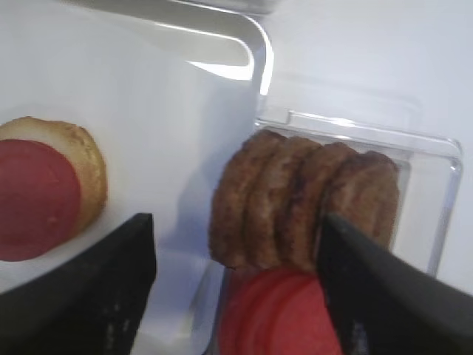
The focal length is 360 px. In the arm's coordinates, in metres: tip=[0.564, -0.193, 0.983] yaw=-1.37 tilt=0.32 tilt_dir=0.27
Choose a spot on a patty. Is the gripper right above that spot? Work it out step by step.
Patty: pixel (245, 166)
Spot straight below the gripper: (239, 205)
Offset right in the picture ≈ 0.003 m
Offset up in the picture ≈ 0.021 m
Picture right, in the arm's axes = (cos(yaw), sin(yaw)) = (cos(-1.37), sin(-1.37)) = (0.199, -0.980)
Picture up, in the arm's axes = (-sin(yaw), cos(yaw)) = (0.980, 0.199)
Move = offset right · picture right + offset up · picture up = 0.003 · (0.199, -0.980) + 0.021 · (0.980, 0.199) = (0.021, 0.001) m
New position = tip + move = (0.564, -0.193) + (0.021, 0.001) = (0.585, -0.192) m
Length of the move = √(0.021² + 0.001²) = 0.021 m
Lined up (within 0.02 m)? 0.021 ≥ 0.02, so no
